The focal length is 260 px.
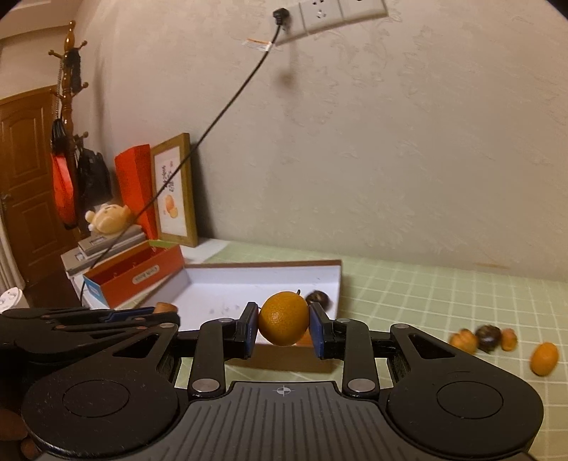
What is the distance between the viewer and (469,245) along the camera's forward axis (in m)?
0.407

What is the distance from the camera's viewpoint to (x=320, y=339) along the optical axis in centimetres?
10.0

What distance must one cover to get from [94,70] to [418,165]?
1.812m

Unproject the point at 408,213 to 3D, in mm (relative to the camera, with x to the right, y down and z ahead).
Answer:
(230, -58, 462)

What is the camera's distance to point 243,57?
20.41 inches

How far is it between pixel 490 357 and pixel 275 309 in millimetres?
284

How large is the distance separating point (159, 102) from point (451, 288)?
0.988 metres

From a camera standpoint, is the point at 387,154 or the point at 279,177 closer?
the point at 387,154

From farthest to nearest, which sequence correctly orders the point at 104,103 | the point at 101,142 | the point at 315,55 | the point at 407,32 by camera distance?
the point at 101,142 → the point at 104,103 → the point at 315,55 → the point at 407,32

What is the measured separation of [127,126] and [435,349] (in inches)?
50.76

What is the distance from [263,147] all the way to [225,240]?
297 millimetres

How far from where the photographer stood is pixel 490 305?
11.94 inches

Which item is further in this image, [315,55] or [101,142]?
[101,142]

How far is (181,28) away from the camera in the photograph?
22.71 inches

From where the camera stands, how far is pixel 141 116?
0.856m

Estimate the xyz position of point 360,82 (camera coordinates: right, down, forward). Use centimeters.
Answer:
(13.8, -29.9, 41.1)

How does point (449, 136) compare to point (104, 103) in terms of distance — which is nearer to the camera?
point (449, 136)

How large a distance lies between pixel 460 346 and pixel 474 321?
0.087m

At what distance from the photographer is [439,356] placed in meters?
0.069

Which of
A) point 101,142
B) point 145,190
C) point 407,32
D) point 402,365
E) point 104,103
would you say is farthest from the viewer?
point 101,142

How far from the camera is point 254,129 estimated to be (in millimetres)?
586

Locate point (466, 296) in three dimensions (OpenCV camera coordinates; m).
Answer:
(0.283, 0.082, 0.341)

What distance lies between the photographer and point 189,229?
75.0cm
